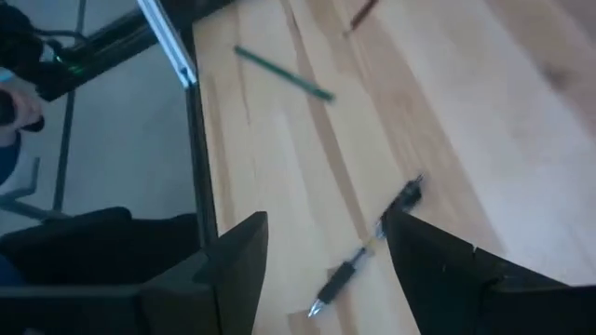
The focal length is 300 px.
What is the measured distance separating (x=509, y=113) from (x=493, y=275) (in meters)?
0.242

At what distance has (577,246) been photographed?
205 mm

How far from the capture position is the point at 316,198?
28.2 cm

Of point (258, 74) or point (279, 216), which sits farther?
point (258, 74)

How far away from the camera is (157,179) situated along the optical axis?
1.318ft

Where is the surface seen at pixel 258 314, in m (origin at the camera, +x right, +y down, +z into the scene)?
(-0.035, 0.128, 0.264)

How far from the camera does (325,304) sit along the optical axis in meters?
0.248

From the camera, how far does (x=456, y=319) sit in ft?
0.220

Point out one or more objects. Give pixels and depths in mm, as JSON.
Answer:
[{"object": "green stick", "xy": [281, 73], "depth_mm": 348}]

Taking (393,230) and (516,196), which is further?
(516,196)

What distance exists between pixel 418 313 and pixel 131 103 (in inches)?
20.05

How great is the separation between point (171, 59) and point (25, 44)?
0.778ft

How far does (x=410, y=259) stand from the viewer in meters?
0.088

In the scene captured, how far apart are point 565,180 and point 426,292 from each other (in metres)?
0.216

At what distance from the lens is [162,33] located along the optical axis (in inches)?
14.82

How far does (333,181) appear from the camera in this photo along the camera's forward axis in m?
0.281

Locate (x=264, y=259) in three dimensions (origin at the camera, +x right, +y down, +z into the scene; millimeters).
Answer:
(-11, 29, 97)

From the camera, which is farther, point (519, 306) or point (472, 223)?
point (472, 223)
